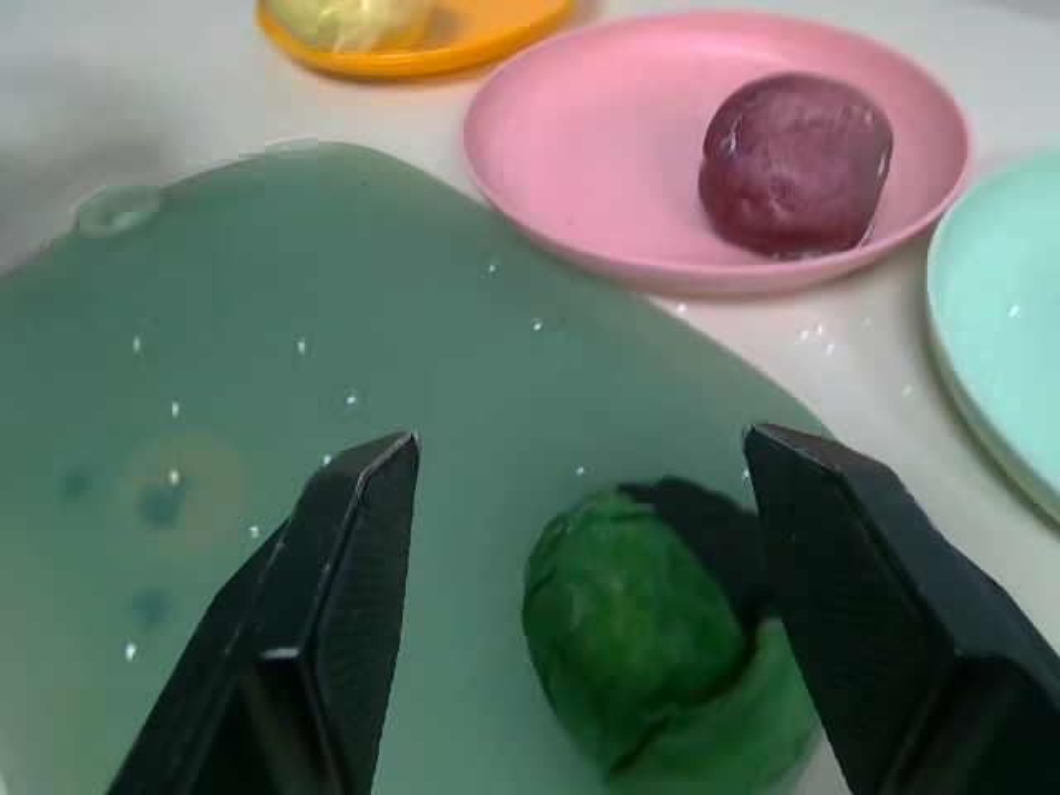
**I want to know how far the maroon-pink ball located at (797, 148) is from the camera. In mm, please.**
203 mm

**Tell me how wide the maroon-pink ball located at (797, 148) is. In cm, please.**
5.9 cm

